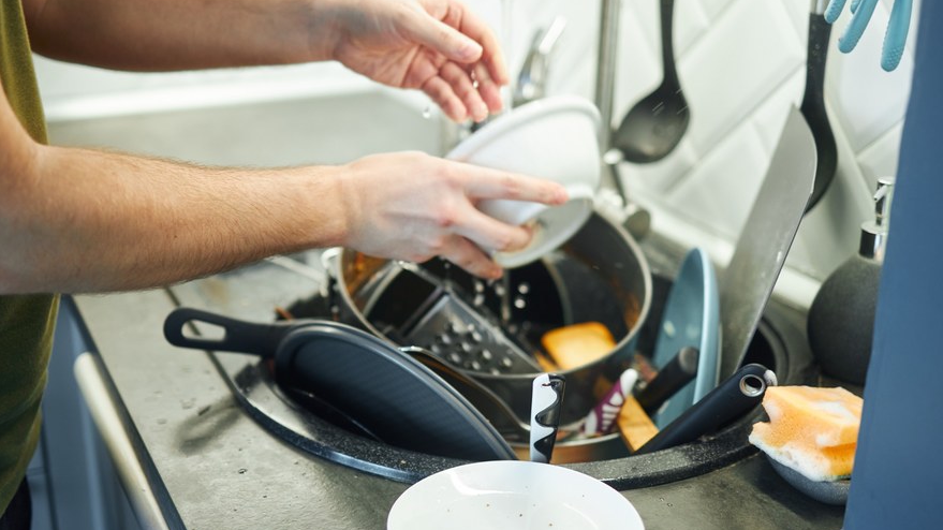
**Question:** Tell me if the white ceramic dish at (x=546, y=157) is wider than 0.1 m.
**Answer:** Yes

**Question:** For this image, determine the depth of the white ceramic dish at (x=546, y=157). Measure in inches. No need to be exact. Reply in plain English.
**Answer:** The distance from the camera to the white ceramic dish at (x=546, y=157) is 47 in.

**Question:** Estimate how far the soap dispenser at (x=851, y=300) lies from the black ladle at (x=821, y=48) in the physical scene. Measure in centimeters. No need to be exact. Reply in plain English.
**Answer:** The actual distance between the black ladle at (x=821, y=48) and the soap dispenser at (x=851, y=300) is close to 21 cm.

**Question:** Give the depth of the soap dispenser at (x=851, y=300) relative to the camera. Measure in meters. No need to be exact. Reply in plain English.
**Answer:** From the viewpoint of this photo, the soap dispenser at (x=851, y=300) is 1.20 m away.

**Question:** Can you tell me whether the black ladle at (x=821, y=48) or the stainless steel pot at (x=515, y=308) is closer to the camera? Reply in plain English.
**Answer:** Of the black ladle at (x=821, y=48) and the stainless steel pot at (x=515, y=308), the one in front from the camera's view is the black ladle.

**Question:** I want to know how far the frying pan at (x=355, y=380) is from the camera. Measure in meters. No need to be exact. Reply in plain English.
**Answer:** Relative to the camera, the frying pan at (x=355, y=380) sits at a depth of 1.17 m.

